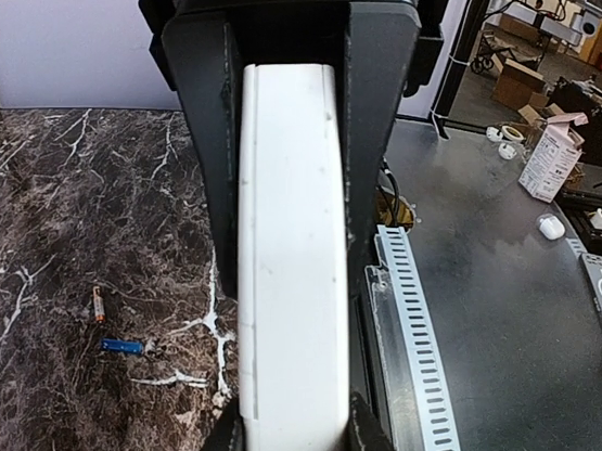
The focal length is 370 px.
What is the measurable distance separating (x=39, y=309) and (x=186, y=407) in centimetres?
19.1

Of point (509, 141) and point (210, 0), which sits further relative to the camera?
point (509, 141)

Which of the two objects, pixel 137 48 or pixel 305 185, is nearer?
pixel 305 185

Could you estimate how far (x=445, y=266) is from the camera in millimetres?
456

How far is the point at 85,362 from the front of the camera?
0.970 feet

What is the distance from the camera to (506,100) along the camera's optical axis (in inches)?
125.22

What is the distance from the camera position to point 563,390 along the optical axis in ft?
1.108

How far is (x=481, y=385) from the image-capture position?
340mm

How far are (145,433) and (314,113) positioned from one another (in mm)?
303

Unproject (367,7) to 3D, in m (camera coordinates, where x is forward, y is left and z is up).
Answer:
(0.086, -0.018, 0.058)

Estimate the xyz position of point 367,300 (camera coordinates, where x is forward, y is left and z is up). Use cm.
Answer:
(40.1, -7.3, -8.3)

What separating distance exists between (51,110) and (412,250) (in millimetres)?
696

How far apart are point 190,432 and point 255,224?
10.78 inches

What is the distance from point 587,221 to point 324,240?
0.768 m

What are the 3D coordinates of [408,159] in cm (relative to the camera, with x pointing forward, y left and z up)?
(62.3, -18.7, 11.3)

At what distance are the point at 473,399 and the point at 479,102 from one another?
3328mm

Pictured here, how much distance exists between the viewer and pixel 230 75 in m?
0.090

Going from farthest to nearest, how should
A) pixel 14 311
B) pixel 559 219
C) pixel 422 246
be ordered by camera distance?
pixel 559 219 → pixel 422 246 → pixel 14 311

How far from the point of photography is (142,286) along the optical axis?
0.369 m

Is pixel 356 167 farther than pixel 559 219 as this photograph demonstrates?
No

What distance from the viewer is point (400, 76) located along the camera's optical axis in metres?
0.087

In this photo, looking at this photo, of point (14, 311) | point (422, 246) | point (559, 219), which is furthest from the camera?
point (559, 219)

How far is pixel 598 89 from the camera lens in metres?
2.837
